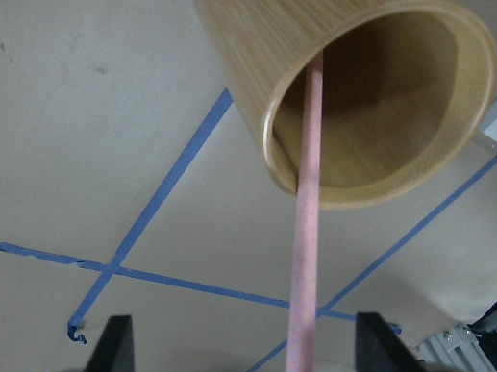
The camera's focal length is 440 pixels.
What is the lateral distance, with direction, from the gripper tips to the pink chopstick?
Right by 2.0cm
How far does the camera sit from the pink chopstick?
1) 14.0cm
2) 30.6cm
1
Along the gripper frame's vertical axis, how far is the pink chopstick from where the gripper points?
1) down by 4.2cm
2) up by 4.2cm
2
